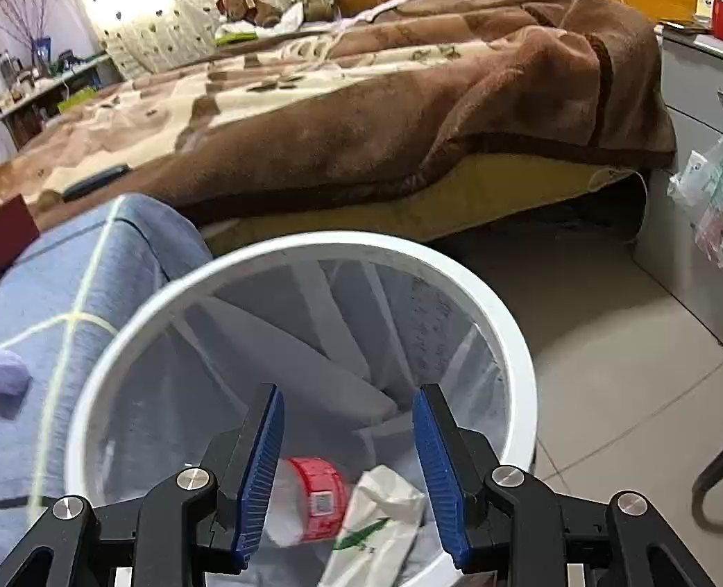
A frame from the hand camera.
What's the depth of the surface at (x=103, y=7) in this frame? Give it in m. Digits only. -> 1.750
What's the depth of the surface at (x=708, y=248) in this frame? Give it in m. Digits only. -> 0.577
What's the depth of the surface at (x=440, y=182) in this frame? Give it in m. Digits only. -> 0.644
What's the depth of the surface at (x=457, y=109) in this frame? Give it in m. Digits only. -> 0.617
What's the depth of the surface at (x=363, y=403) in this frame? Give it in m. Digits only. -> 0.336
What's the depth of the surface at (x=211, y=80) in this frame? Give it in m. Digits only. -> 1.054
